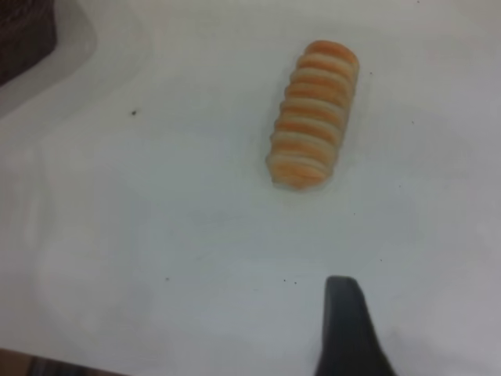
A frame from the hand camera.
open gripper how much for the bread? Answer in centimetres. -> About 6.4 cm.
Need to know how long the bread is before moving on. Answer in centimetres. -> About 14.4 cm.
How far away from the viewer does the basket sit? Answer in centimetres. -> About 46.3 cm.
